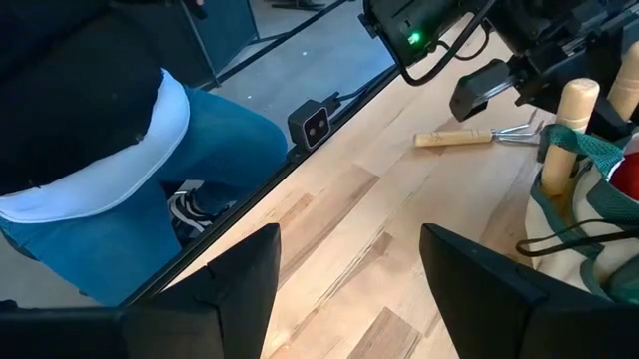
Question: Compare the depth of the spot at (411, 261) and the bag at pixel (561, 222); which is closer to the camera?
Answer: The bag at pixel (561, 222).

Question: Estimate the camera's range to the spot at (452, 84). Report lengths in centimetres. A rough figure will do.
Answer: About 48cm.

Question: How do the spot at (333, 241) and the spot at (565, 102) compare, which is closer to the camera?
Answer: The spot at (565, 102).

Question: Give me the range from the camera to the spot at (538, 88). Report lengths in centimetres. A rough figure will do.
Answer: About 24cm.

